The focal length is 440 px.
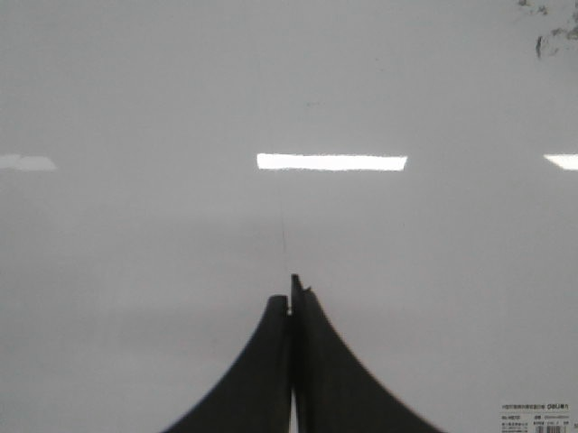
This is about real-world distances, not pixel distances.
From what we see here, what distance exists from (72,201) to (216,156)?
4.27 inches

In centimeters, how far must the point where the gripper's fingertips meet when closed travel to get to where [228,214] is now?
20.9

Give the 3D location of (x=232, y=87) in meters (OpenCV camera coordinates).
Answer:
(-0.038, -0.084, 0.317)

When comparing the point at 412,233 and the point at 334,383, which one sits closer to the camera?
the point at 334,383

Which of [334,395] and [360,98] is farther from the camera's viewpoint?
[360,98]

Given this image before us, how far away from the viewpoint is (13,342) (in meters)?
0.325

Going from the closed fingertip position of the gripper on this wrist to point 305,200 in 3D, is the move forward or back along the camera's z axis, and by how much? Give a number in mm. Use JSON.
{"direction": "forward", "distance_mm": 200}

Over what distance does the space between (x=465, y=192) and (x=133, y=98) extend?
0.244 metres

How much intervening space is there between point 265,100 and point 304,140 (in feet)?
0.130

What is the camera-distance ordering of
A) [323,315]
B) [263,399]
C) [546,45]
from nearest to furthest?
[263,399]
[323,315]
[546,45]

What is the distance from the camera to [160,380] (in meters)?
0.324

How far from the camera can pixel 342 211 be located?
1.037 ft

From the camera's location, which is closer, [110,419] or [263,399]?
[263,399]

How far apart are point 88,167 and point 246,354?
27.9cm

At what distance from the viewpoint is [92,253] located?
323 mm

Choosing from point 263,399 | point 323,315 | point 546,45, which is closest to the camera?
point 263,399

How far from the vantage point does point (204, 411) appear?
0.066m

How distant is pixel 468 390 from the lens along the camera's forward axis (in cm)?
31.7

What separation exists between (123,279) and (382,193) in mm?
196

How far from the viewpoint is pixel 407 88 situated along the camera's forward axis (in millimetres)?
313

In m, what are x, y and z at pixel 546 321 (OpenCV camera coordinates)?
(0.181, 0.080, 0.312)

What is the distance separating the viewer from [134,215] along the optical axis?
1.054ft

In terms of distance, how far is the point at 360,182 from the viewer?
1.035ft

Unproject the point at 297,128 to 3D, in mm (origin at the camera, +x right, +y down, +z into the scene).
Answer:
(8, -55, 316)

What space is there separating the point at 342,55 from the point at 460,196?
0.422 feet

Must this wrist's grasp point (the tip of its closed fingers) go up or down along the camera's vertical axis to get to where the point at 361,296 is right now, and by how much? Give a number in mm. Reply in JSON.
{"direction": "down", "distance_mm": 32}

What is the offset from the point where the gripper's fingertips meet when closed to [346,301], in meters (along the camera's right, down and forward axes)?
(0.040, 0.036, 0.201)
